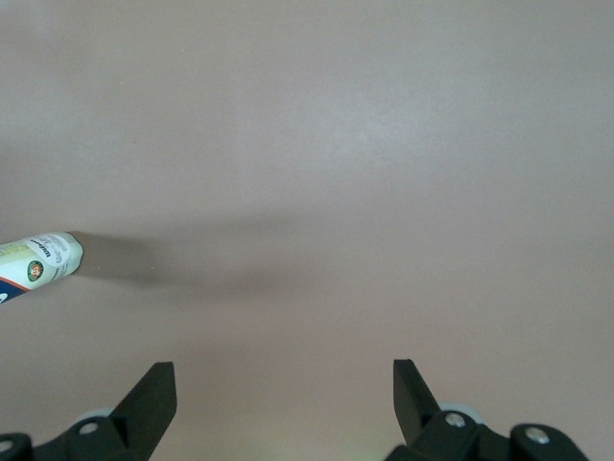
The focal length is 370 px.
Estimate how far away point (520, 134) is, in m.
0.580
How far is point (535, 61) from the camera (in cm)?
56.1
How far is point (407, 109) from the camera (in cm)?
57.2
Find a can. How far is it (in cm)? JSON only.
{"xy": [33, 261], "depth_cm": 49.5}
